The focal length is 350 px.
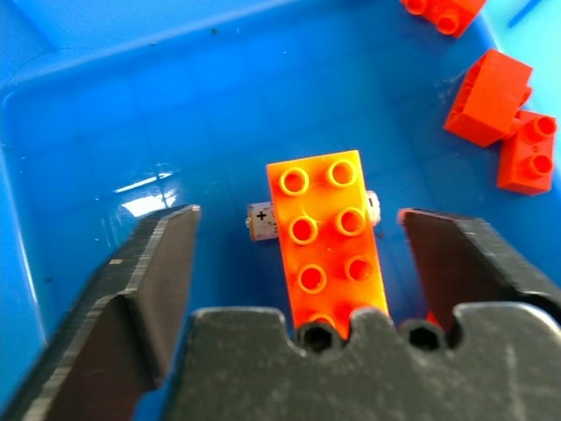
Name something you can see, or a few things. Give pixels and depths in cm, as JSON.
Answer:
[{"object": "blue bin", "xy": [79, 104], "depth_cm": 14.0}, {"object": "battery", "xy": [260, 221], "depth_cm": 12.6}, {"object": "orange brick", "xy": [329, 237], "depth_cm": 10.4}]

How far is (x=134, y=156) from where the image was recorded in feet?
0.449

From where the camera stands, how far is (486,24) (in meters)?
0.146

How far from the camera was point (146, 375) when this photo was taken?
0.226 feet

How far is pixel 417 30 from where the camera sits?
0.490ft

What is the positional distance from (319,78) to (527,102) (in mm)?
84

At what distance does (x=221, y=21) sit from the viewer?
0.484 ft

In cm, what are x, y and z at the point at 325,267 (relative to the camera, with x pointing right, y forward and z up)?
(1.5, 10.2, -1.7)

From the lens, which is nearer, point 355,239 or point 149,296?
point 149,296

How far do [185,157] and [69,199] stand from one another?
4.7cm

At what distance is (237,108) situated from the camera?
0.462 feet

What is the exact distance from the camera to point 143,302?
64 millimetres

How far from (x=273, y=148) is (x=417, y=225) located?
6.4cm

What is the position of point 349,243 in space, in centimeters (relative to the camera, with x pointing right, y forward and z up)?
(2.2, 10.3, -1.0)

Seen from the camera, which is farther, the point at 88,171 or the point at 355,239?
the point at 88,171

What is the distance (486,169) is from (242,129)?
0.323 ft

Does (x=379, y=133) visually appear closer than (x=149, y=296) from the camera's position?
No

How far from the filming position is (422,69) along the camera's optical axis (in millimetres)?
145
